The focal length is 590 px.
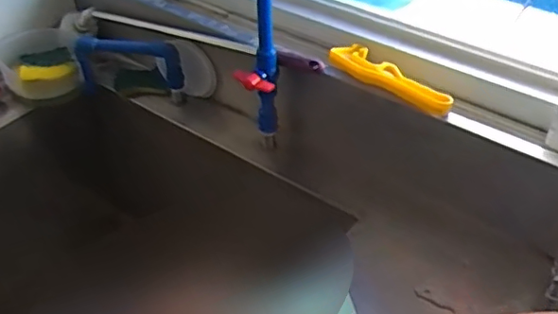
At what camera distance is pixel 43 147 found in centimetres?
107.5

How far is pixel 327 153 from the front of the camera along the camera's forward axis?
0.935 metres

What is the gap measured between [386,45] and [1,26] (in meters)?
0.762

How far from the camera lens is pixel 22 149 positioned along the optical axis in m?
1.072

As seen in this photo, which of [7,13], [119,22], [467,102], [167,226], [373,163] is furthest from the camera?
[167,226]

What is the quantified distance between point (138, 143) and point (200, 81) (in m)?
0.194

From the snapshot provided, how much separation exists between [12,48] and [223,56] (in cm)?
39.7

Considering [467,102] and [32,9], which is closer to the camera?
[467,102]

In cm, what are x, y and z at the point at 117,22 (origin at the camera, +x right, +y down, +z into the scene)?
(-27.7, -23.2, 100.6)

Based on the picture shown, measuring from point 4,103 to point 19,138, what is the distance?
0.237 ft

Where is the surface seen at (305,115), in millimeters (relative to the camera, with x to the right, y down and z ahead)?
(42, -64, 908)

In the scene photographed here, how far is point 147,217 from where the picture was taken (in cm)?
122.8

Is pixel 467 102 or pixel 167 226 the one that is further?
pixel 167 226

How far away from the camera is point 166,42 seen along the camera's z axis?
3.135 ft

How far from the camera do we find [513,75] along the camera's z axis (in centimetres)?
77.2

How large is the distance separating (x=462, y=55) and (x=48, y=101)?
0.680 metres

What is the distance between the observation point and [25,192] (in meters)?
1.141

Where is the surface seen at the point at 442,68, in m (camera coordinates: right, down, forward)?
(0.231, -0.125, 0.829)

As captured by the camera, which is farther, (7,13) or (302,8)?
(7,13)

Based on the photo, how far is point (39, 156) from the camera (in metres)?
1.084

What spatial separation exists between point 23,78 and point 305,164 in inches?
19.02

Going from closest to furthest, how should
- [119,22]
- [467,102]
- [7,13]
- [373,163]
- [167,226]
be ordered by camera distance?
[467,102], [373,163], [119,22], [7,13], [167,226]

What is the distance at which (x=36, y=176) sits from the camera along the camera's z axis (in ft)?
3.670
